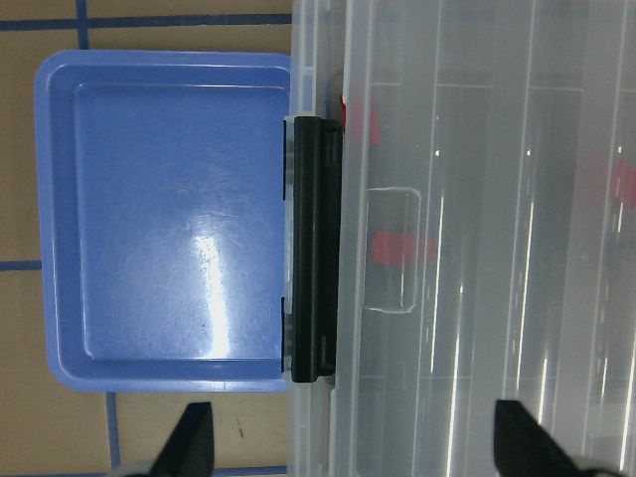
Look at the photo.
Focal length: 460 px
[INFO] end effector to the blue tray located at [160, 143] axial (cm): 31.8
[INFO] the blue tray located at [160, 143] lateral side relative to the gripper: left
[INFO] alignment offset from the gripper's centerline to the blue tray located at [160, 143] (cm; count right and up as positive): [-17.4, 12.2]
